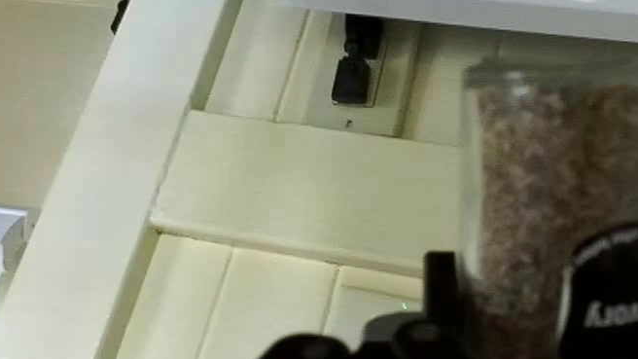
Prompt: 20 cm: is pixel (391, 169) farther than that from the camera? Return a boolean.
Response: True

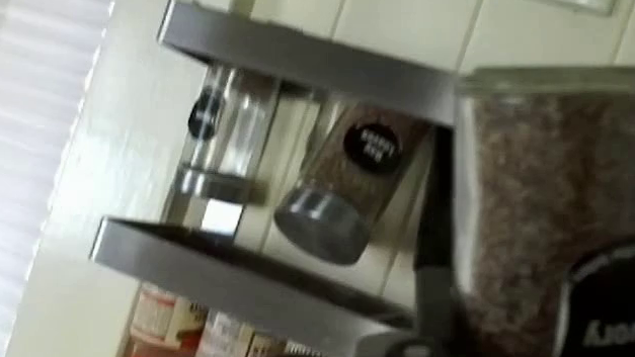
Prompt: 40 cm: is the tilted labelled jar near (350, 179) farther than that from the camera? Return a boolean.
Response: False

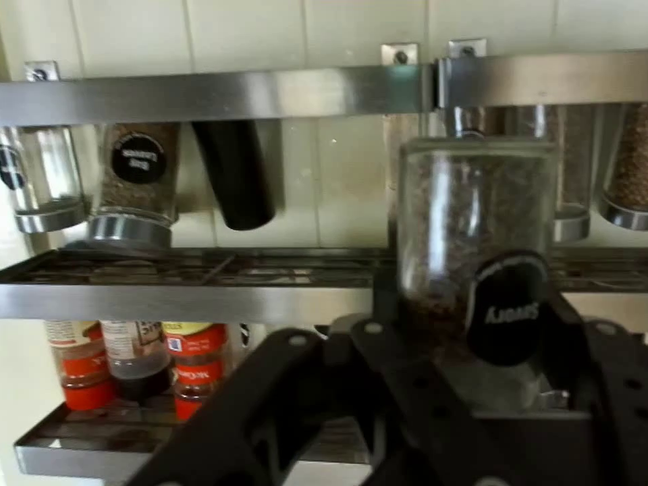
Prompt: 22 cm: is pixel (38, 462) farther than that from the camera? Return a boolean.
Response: True

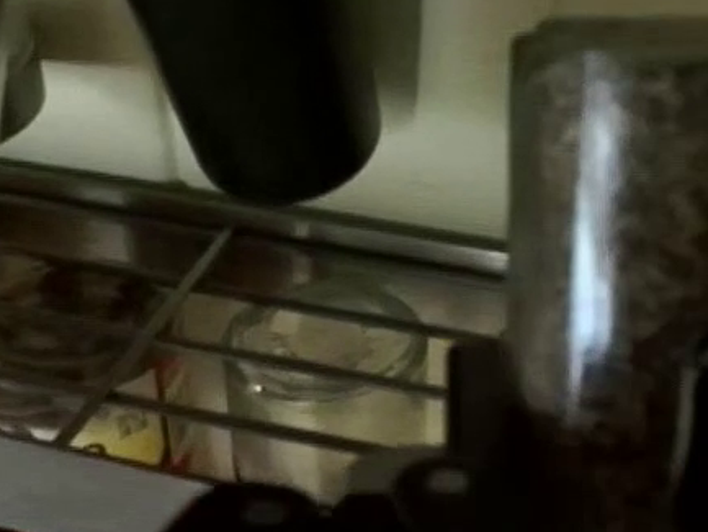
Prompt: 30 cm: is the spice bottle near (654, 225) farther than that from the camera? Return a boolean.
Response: False

